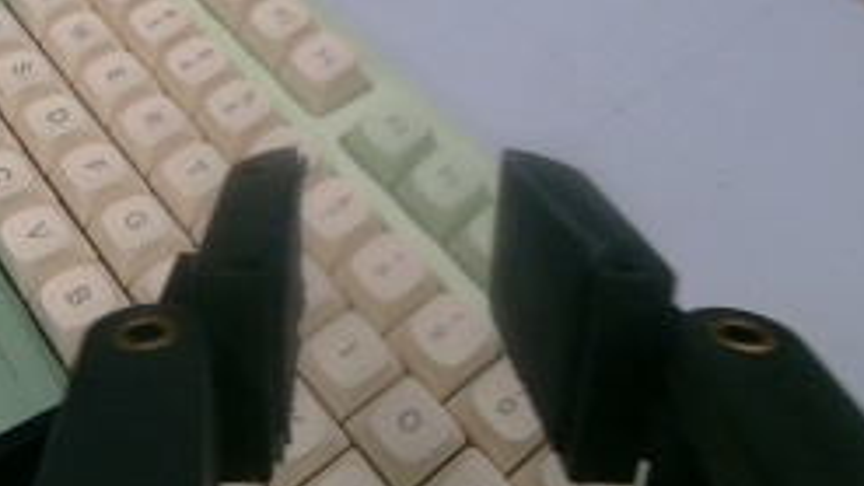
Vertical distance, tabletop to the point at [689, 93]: 0 mm
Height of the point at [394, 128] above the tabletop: 38 mm
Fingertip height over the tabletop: 83 mm
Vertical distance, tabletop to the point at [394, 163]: 36 mm
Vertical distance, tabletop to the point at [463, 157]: 40 mm
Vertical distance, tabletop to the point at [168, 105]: 32 mm
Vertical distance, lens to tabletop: 173 mm
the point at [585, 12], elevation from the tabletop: 0 mm
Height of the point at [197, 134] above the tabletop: 30 mm
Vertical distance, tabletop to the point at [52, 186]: 24 mm
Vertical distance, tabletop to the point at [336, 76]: 38 mm
